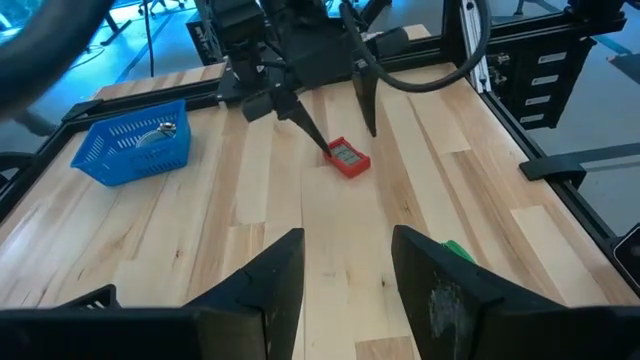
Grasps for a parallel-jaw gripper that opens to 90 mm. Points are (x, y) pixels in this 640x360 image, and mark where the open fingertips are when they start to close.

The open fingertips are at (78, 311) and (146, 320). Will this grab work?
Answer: Yes

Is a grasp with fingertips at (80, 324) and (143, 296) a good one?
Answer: Yes

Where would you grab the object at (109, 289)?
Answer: [[105, 327], [124, 289]]

